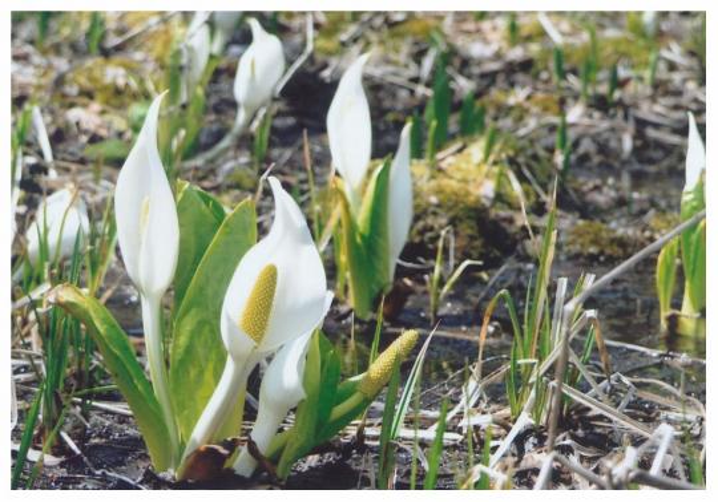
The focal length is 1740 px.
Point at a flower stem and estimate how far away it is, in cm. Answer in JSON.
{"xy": [158, 365], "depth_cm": 115.3}
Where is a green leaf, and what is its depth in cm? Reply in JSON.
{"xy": [204, 319], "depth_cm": 116.2}
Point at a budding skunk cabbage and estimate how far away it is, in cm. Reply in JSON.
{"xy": [149, 246], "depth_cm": 112.5}
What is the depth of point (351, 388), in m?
1.166
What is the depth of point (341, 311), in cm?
157.6
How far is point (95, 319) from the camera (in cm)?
112.9
